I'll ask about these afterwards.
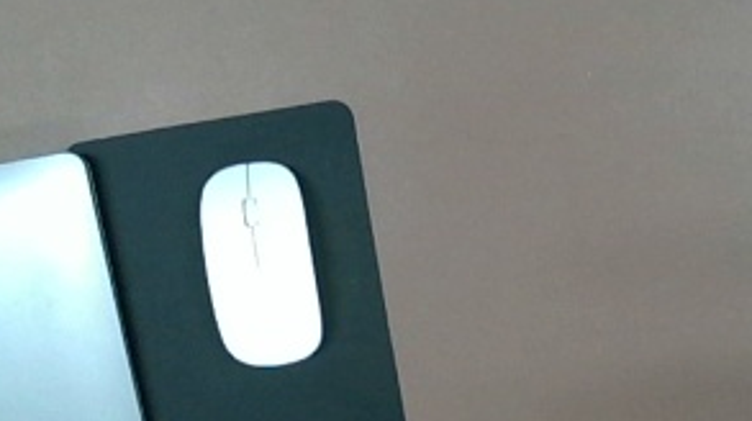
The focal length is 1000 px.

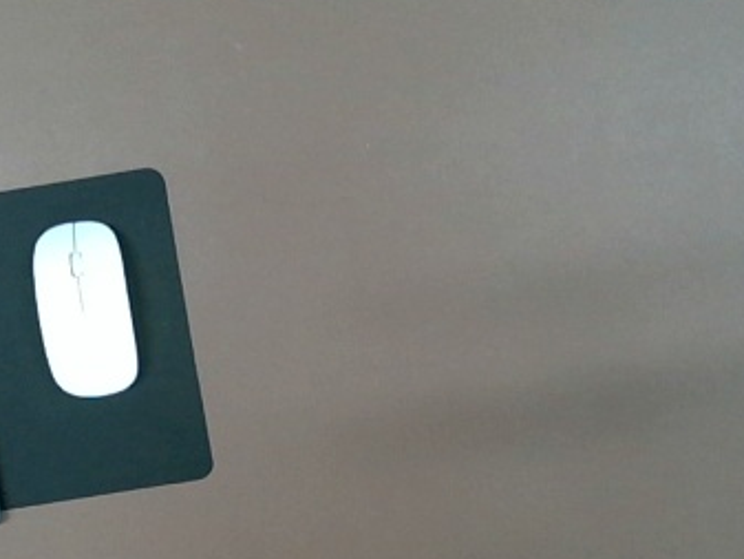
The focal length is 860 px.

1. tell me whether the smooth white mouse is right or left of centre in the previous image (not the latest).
left
